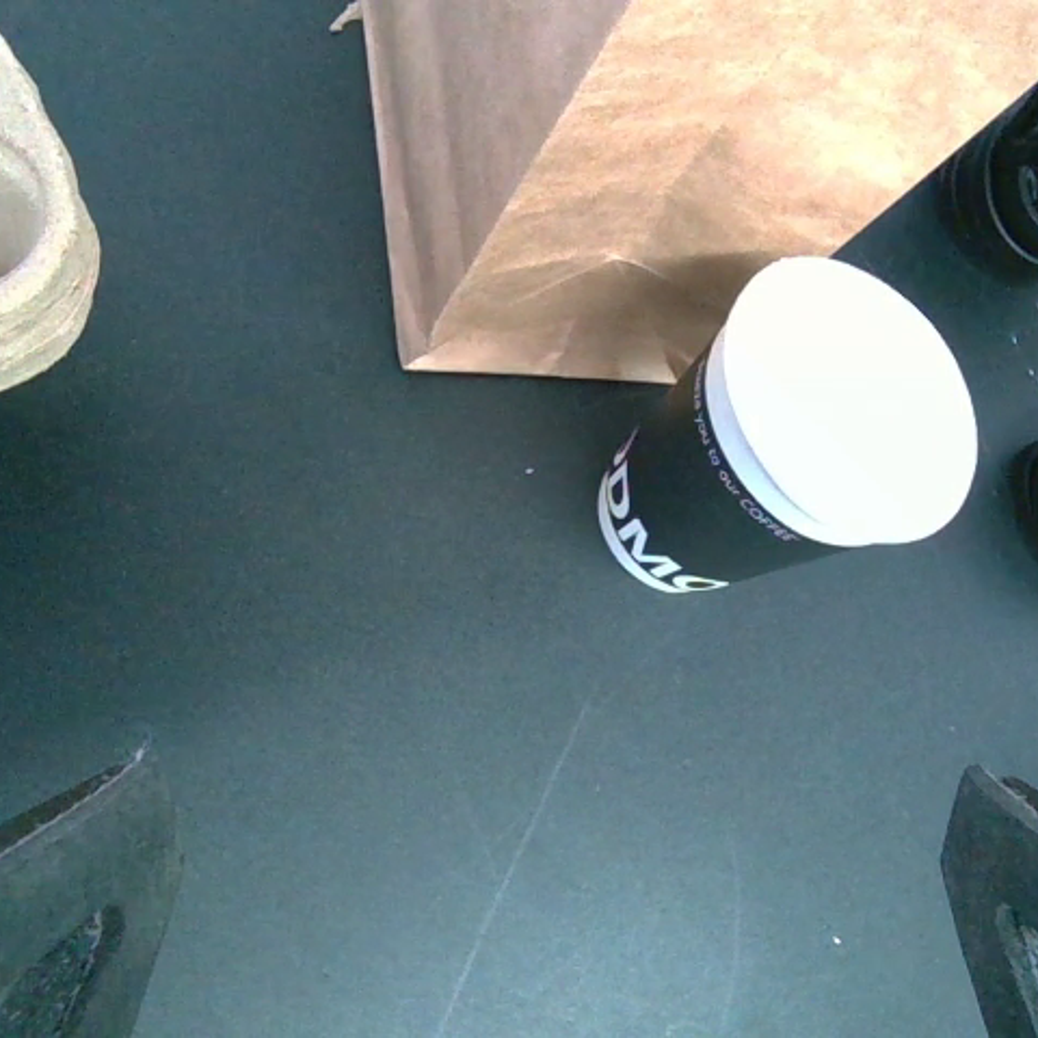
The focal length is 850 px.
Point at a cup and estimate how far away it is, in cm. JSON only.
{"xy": [818, 433], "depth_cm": 23.0}
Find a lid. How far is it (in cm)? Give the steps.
Location: (846, 388)
Opposite edges: (752, 281), (951, 521)
Span in pixels = √((951 - 752)² + (521 - 281)²) = 312 px
Real span ≈ 8.8 cm
Depth = focal length × real span / span in pixels = 850 × 8.8 / 312 = 24.0 cm
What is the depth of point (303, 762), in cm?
25.2
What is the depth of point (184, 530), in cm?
25.9
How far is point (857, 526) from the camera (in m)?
0.228
